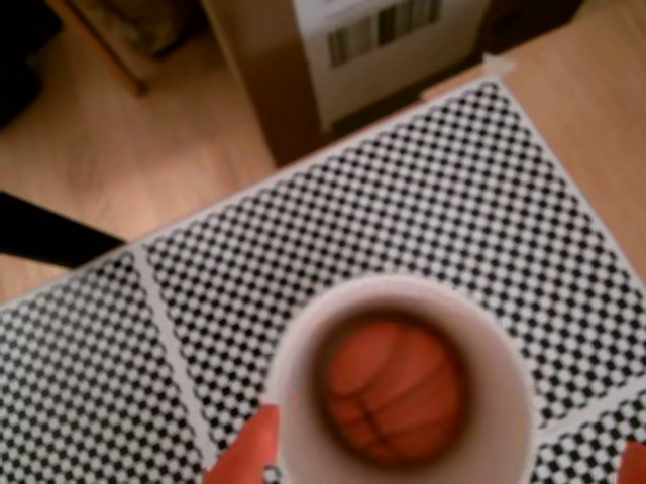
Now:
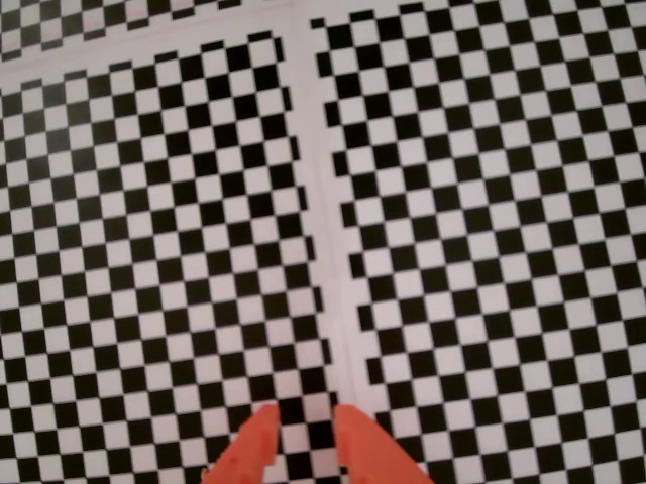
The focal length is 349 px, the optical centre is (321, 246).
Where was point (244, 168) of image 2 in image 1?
out of view
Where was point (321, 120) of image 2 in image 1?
out of view
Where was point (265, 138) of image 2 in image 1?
out of view
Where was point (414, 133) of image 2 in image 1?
out of view
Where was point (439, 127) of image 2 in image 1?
out of view
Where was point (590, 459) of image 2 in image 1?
out of view
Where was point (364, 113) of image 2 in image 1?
out of view
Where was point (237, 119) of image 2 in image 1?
out of view
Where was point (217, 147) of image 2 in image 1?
out of view
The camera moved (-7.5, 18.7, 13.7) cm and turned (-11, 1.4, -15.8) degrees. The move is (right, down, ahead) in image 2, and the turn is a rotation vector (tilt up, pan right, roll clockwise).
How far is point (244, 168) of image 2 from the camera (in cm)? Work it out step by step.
Match in image 1: out of view, so can't triangulate
Depth by eye ~ 9.4 cm
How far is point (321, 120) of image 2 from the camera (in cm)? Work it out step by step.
Match in image 1: out of view, so can't triangulate
Depth by eye ~ 9.4 cm
